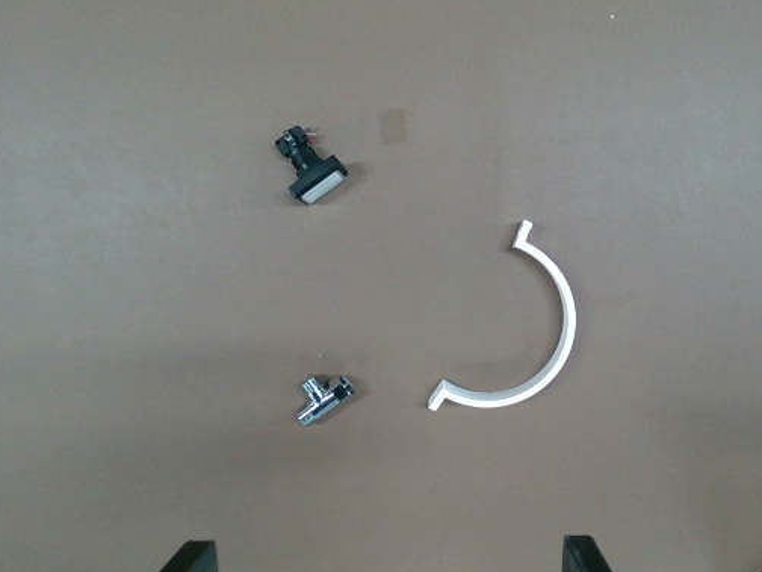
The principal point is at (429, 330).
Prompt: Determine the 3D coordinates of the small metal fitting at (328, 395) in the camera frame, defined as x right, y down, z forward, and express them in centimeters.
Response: (-9.4, 6.1, 54.9)

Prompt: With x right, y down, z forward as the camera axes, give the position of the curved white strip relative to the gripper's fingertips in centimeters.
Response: (2.6, -0.6, 38.0)

